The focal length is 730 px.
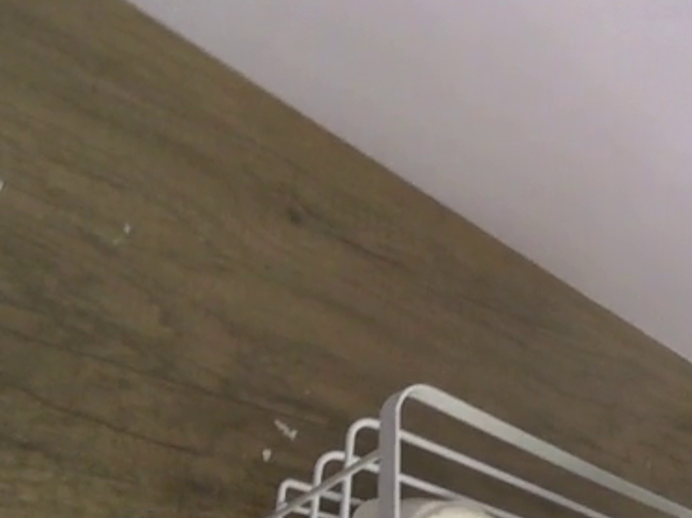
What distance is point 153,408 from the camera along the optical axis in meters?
0.355

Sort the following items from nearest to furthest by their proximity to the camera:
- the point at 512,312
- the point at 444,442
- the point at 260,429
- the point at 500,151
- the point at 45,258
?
1. the point at 45,258
2. the point at 260,429
3. the point at 444,442
4. the point at 500,151
5. the point at 512,312

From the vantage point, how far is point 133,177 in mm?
407

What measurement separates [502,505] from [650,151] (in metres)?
0.294

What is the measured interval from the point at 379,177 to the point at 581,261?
9.33 inches

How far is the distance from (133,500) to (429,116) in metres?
0.332

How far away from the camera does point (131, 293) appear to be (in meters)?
0.375

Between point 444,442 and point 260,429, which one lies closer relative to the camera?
point 260,429

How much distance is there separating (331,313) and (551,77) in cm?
22.2

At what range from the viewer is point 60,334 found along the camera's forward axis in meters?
0.341

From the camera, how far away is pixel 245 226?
446 mm

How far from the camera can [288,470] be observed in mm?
390

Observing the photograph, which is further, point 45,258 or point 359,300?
point 359,300

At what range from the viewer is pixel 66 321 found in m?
0.346

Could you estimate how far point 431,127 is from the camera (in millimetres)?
543

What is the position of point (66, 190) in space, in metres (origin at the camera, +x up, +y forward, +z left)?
(0.033, 0.377, 0.135)

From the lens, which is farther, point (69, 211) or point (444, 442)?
point (444, 442)

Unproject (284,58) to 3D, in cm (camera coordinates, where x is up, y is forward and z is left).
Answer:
(13.2, 49.7, 3.9)

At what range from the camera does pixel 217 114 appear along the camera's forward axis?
47.3 cm

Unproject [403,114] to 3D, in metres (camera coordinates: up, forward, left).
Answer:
(0.104, 0.534, -0.043)

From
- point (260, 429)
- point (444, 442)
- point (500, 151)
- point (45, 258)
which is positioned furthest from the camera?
point (500, 151)

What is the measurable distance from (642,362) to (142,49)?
576 mm
